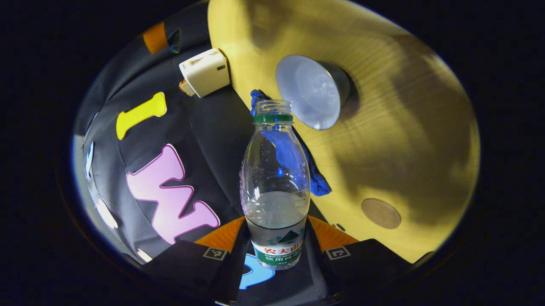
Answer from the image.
the spot at [230, 103] distance from lens - 40 cm
the spot at [195, 184] distance from lens - 36 cm
the spot at [366, 110] distance from lens - 10 cm
the spot at [248, 233] distance from lens - 11 cm
